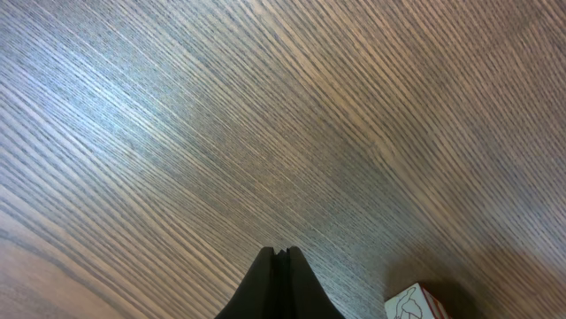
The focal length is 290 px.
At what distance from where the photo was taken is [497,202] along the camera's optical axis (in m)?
0.174

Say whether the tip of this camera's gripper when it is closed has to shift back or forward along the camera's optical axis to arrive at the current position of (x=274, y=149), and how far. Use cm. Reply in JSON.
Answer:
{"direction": "forward", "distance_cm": 7.5}

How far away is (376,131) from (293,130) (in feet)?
0.154

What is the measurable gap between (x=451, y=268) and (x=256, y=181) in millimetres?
147

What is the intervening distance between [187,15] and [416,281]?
0.220m

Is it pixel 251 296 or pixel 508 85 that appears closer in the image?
pixel 251 296

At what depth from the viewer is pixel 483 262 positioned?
7.54 inches

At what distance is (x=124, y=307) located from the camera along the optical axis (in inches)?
9.16

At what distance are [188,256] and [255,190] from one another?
0.076 meters

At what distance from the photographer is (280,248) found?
19.8cm

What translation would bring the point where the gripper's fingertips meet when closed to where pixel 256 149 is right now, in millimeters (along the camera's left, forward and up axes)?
(16, 76, 40)

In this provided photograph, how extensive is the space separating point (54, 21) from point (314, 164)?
161mm

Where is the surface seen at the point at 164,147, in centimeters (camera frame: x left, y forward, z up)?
(7.3, 17.5, 0.8)

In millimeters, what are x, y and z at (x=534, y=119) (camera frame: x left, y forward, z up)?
(-136, 154, 22)

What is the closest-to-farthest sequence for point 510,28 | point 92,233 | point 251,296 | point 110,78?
point 251,296
point 510,28
point 110,78
point 92,233

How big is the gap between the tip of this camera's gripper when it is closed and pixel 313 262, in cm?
11.4

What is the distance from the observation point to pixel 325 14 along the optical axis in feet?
0.466

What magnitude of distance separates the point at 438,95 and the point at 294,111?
0.253ft

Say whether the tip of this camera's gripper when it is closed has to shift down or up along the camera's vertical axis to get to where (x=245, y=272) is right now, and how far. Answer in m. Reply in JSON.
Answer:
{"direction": "down", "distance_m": 0.048}

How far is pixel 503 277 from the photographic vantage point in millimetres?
195

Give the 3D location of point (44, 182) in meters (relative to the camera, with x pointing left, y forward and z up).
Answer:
(0.162, 0.191, -0.015)

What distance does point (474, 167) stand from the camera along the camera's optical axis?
0.167 metres

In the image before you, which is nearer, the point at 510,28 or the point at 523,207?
the point at 510,28

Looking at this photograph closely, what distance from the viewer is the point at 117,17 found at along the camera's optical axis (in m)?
0.149

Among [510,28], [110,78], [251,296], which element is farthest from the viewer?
[110,78]

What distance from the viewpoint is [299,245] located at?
196mm

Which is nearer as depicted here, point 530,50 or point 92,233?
point 530,50
